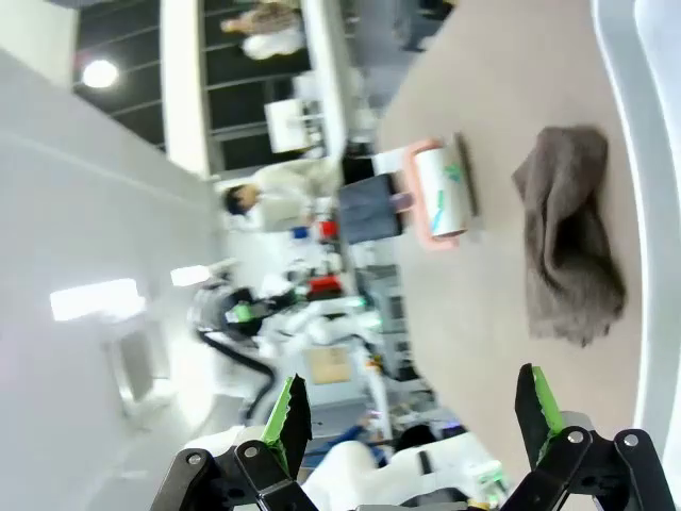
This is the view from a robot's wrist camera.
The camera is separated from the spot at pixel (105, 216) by 2620 millimeters.
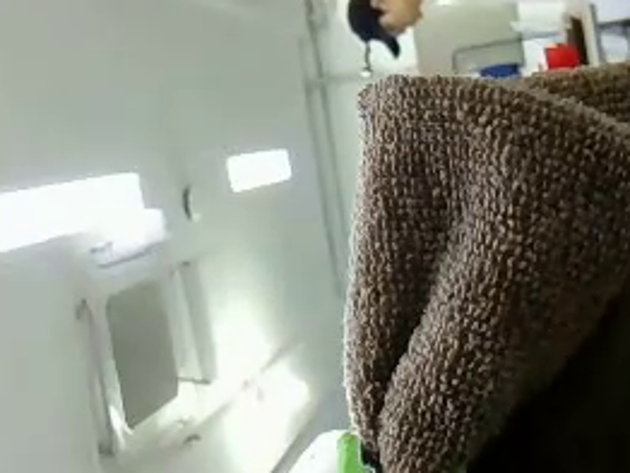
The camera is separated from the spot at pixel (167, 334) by 3419 millimeters.
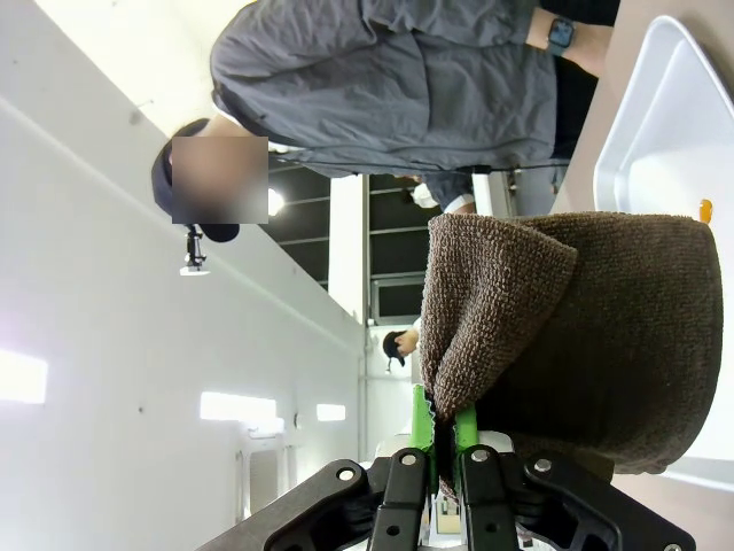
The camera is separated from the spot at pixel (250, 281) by 3227 millimeters.
